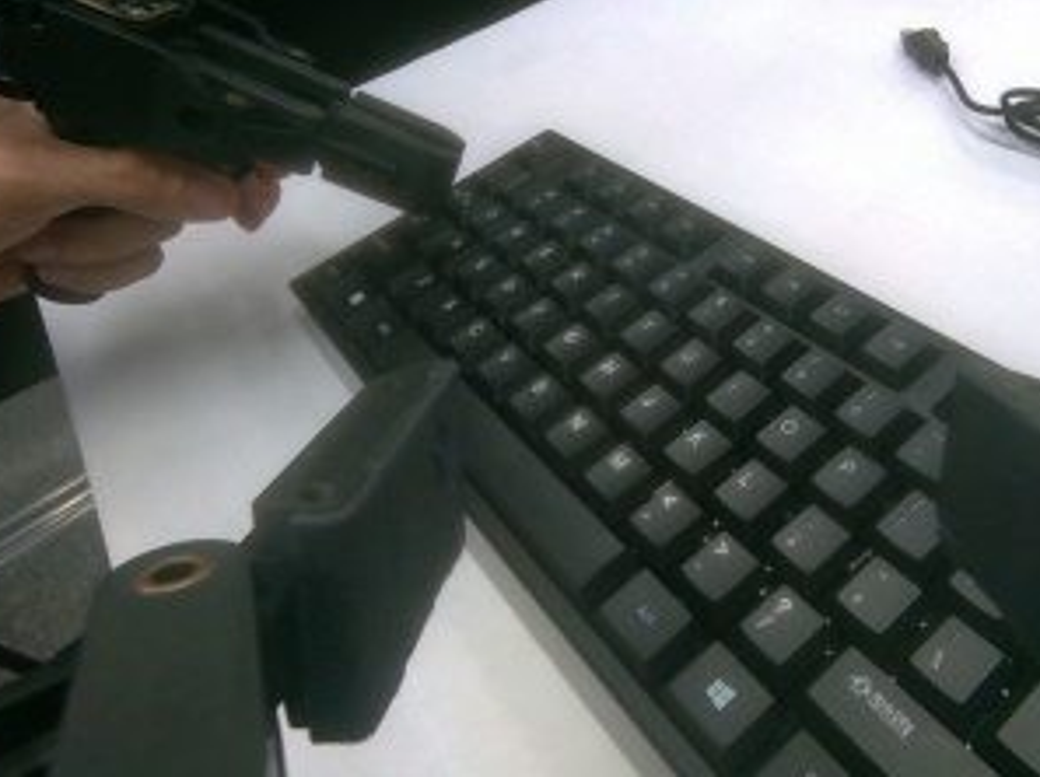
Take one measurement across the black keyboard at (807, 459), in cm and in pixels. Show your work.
Actual size ≈ 12.7 cm
Edge pixels: (574, 643), (957, 343)
Size in pixels = √((957 − 574)² + (643 − 343)²) = 487 px
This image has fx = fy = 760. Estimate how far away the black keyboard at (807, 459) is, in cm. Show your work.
Distance = focal length × actual size ÷ size in pixels = 760 × 12.7 ÷ 487 = 19.8 cm
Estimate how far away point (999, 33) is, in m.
0.36
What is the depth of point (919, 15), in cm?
39.2
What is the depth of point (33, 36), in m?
0.20
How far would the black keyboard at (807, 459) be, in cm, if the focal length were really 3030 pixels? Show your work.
Distance = focal length × actual size ÷ size in pixels = 3030 × 12.7 ÷ 487 = 79.0 cm
